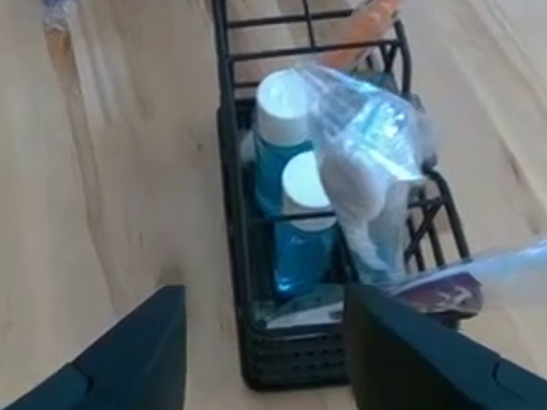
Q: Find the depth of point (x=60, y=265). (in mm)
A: It's about 297 mm away.
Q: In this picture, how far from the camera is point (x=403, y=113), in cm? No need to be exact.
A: The camera is 22 cm from point (x=403, y=113).
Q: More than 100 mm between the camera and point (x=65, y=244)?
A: Yep
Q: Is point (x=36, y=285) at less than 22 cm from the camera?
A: Nope
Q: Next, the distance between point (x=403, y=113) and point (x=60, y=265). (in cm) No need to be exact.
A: Approximately 18 cm.
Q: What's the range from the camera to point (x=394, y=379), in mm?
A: I'd say 84 mm.
